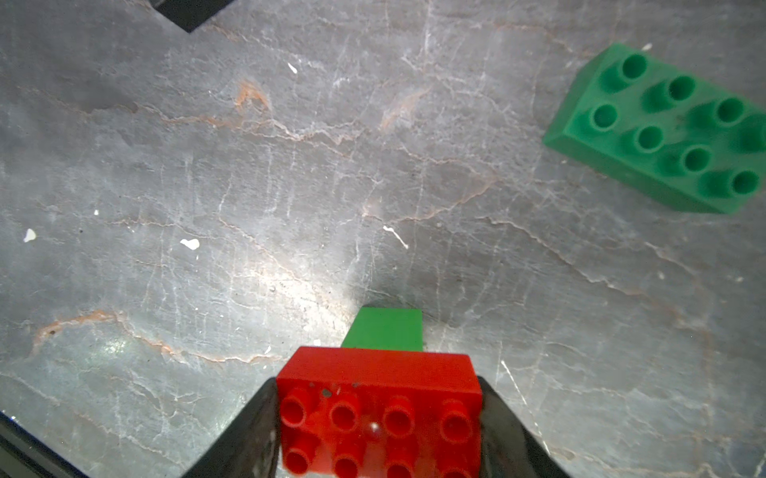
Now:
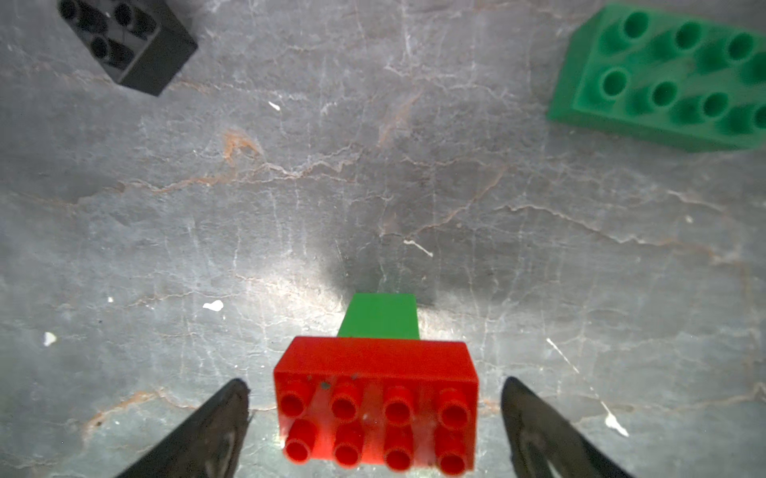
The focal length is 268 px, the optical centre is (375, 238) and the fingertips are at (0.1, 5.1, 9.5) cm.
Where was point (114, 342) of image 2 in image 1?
[88, 255]
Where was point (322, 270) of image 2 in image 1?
[300, 235]
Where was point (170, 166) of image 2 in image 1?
[184, 100]
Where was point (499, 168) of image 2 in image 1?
[488, 179]
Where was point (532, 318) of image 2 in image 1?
[491, 335]
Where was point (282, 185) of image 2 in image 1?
[282, 144]
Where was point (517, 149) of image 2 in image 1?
[508, 165]
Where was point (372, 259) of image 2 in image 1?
[350, 236]
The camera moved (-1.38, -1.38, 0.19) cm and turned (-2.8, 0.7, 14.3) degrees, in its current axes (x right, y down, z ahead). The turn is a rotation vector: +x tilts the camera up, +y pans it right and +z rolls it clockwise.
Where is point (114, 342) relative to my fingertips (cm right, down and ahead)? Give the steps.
Match in image 1: (88, 255)
Lens distortion: small, but non-square pixels can throw off triangulation
Estimated depth ≈ 16.1 cm
Right of the camera ≈ -15.7 cm
Down from the camera ≈ 5.9 cm
Offset = (right, down, depth) - fingertips = (-15.7, 5.9, 16.1) - (0.1, 5.1, 9.5) = (-15.8, 0.8, 6.6) cm
Between the fingers? no
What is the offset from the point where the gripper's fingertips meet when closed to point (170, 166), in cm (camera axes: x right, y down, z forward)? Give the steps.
Match in image 1: (184, 100)
Lens distortion: small, but non-square pixels can throw off triangulation
Estimated depth ≈ 13.5 cm
Right of the camera ≈ -10.3 cm
Down from the camera ≈ -3.4 cm
Offset = (right, down, depth) - fingertips = (-10.3, -3.4, 13.5) - (0.1, 5.1, 9.5) = (-10.4, -8.5, 4.0) cm
Between the fingers? no
